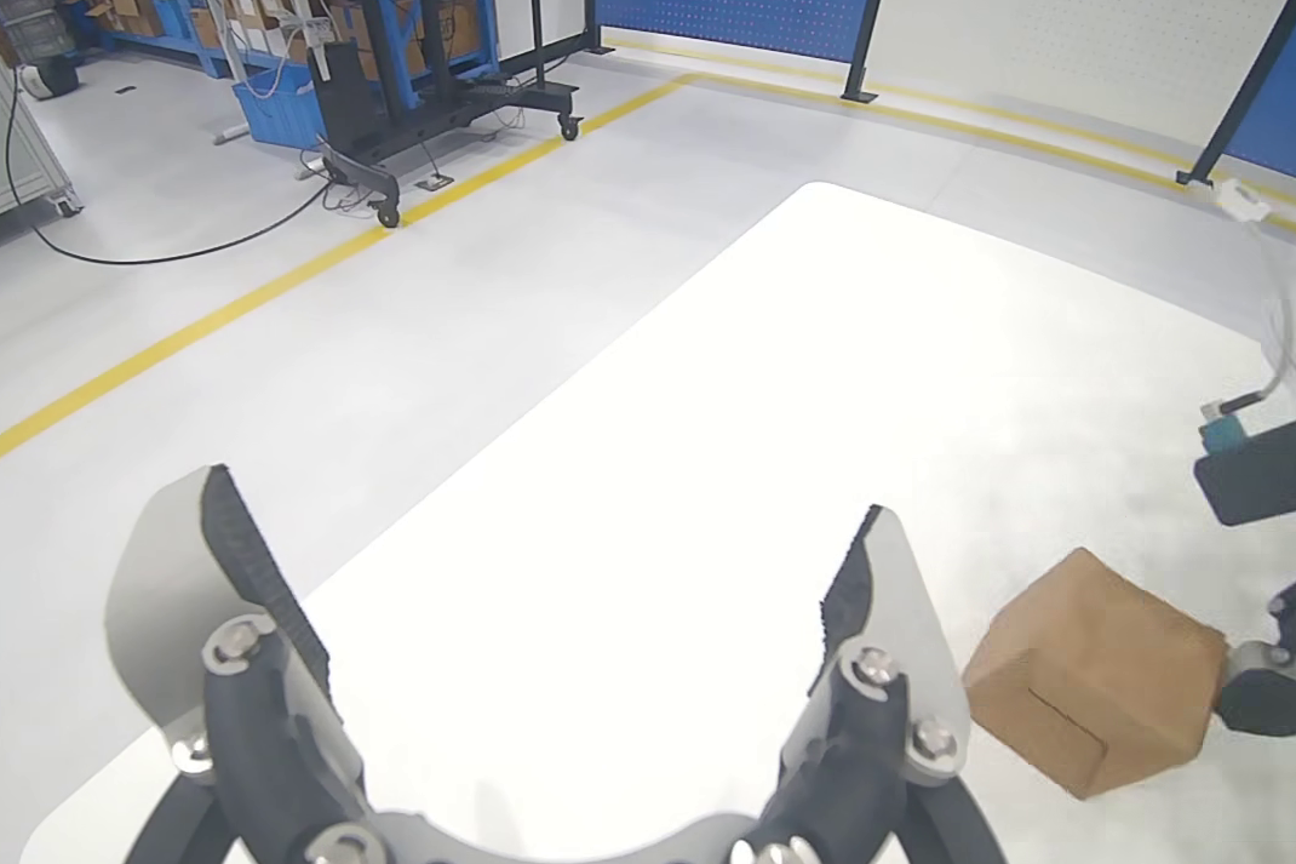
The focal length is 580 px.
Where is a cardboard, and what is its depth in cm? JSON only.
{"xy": [1089, 675], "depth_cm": 26.3}
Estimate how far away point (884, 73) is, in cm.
254.8
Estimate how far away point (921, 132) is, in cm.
242.7
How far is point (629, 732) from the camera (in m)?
0.32
